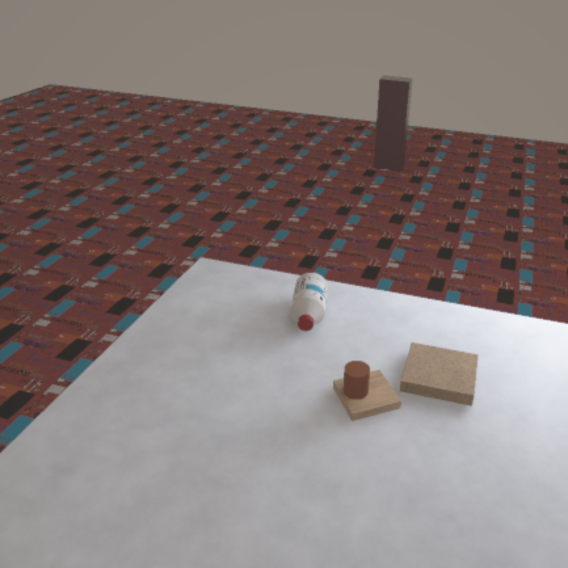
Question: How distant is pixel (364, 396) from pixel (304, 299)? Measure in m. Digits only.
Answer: 0.245

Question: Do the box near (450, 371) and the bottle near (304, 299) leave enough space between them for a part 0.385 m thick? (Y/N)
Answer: N

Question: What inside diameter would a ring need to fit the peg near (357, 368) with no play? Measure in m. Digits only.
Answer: 0.043

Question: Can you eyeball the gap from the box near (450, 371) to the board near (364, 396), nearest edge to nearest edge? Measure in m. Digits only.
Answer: 0.017

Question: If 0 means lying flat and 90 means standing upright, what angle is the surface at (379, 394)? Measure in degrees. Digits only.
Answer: 0

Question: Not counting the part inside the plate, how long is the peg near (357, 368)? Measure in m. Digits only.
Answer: 0.048

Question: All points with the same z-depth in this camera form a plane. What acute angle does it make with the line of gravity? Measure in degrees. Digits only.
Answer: 32

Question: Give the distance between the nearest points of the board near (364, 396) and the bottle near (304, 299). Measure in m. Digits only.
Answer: 0.140

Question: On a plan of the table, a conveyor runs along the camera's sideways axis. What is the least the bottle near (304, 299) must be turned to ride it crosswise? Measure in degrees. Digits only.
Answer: 7

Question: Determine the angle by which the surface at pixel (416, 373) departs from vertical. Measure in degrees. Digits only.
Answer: 90

